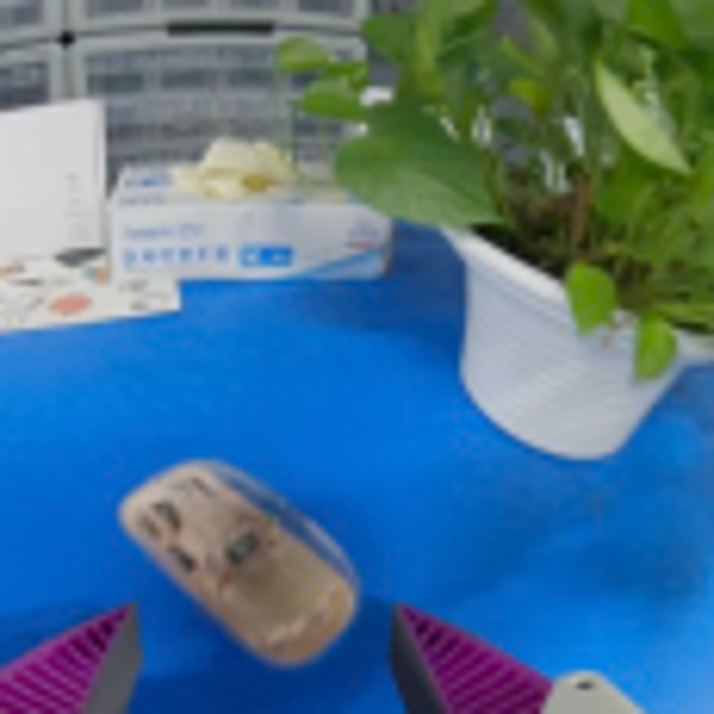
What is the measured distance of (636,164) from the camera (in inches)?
7.89

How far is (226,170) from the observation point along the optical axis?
0.39 m

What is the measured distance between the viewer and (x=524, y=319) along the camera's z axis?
0.26 metres

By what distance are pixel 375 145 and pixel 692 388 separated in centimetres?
35.0

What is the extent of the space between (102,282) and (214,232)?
3.96 inches

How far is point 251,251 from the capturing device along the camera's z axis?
0.42m

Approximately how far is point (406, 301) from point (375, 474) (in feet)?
0.64

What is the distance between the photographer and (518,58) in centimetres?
27.5

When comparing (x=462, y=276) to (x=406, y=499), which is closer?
(x=406, y=499)

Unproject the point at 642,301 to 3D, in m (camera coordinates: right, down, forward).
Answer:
(0.142, -0.029, 0.238)

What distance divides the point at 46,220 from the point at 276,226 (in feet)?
0.69

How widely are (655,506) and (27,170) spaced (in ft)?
1.74

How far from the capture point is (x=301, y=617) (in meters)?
0.19

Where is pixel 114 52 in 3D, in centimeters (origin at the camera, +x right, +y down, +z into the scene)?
(-20.6, -28.9, 40.8)

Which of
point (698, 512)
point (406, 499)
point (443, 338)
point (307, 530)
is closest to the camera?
point (307, 530)

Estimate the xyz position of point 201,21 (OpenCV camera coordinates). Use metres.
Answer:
(-0.127, -0.317, 0.421)

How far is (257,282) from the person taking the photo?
43.0 centimetres

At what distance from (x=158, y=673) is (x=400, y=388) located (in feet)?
0.73

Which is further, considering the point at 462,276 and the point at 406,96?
the point at 462,276

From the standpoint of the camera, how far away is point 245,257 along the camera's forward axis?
41.8 centimetres

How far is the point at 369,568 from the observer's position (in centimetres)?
22.7

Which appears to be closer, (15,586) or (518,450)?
(15,586)

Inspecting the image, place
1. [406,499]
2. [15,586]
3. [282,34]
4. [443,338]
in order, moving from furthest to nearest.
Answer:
[282,34], [443,338], [406,499], [15,586]
